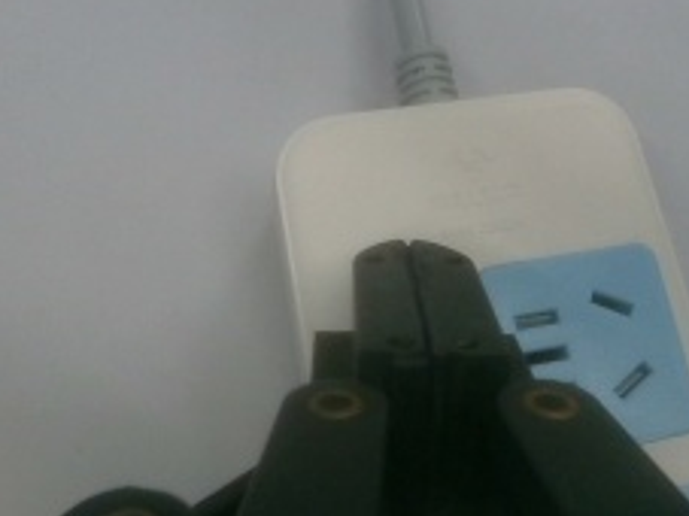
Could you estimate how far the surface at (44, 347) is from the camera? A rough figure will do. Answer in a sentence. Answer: The surface at (44, 347) has a depth from the camera of 5 inches.
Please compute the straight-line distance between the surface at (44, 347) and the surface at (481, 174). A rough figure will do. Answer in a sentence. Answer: The distance of the surface at (44, 347) from the surface at (481, 174) is about 4 inches.
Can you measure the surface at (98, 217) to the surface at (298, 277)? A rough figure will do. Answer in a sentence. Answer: The segment joining the surface at (98, 217) and the surface at (298, 277) has a length of 2 inches.
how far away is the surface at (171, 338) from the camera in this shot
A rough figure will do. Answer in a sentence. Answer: The estimated depth of the surface at (171, 338) from the camera is 5 inches.
